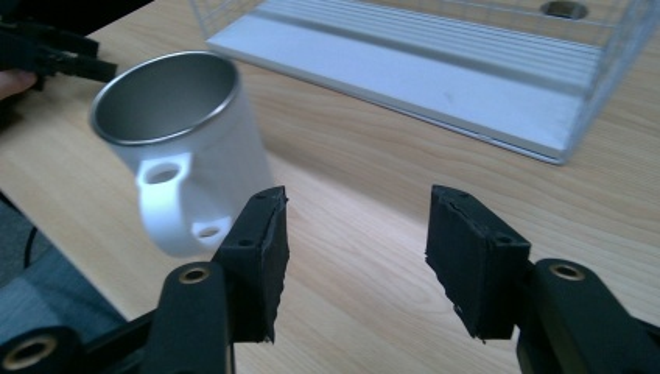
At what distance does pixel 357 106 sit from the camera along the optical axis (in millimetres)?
322

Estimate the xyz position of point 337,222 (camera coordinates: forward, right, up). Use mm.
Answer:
(246, 5, -26)

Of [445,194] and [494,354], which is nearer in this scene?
[445,194]

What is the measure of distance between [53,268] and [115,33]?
0.325 m

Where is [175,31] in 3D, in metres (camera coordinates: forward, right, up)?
(0.459, -0.211, 0.211)

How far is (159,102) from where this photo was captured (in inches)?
8.23

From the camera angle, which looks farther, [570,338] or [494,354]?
[494,354]

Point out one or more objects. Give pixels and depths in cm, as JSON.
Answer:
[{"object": "looped handle", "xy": [176, 211], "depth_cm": 16.2}]

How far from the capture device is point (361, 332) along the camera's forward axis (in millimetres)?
198

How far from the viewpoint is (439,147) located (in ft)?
0.921

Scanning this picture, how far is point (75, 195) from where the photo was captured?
0.290 meters

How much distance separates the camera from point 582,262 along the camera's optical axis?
210 millimetres

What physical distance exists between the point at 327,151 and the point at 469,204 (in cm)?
21.0

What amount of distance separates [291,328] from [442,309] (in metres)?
0.091

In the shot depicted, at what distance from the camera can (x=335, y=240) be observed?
0.237m

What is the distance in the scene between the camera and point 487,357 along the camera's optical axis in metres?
0.183

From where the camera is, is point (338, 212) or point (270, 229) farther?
point (338, 212)

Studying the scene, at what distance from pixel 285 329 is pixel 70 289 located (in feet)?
0.934
